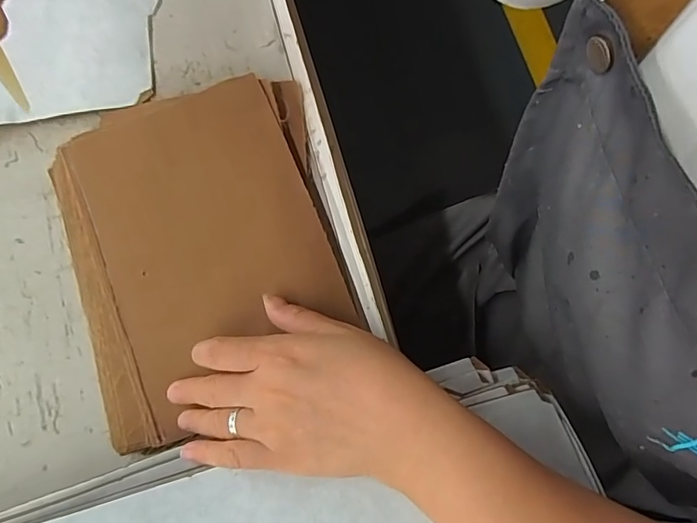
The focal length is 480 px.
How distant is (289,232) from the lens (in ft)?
1.021

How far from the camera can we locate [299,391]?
0.232 meters

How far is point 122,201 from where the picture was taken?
318 mm

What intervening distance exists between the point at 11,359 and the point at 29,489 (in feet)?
0.271

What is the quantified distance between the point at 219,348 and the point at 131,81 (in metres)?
0.217

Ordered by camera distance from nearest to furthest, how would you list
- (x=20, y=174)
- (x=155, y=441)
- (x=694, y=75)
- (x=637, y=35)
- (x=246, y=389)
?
(x=694, y=75) → (x=637, y=35) → (x=246, y=389) → (x=155, y=441) → (x=20, y=174)

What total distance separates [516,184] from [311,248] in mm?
136

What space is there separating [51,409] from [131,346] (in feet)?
0.238

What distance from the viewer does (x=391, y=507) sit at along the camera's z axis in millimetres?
243

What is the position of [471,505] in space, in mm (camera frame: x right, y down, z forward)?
(53, 105, 198)

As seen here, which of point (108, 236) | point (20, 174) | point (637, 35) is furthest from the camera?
point (20, 174)

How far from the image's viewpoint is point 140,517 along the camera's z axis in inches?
9.76

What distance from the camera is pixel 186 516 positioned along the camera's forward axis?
24.8cm

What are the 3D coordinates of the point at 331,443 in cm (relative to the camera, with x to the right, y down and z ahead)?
(-0.8, 8.7, 22.4)

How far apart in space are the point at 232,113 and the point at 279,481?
0.755 feet

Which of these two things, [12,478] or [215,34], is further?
[215,34]

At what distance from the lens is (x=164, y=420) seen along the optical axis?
11.30 inches

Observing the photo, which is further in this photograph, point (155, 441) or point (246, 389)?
point (155, 441)

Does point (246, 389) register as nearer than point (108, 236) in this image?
Yes

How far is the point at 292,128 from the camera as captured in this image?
32.5 cm

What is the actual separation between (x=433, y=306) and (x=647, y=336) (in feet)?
0.917

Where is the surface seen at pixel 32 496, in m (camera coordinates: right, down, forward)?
(-0.194, 0.145, 0.297)

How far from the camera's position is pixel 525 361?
1.216ft
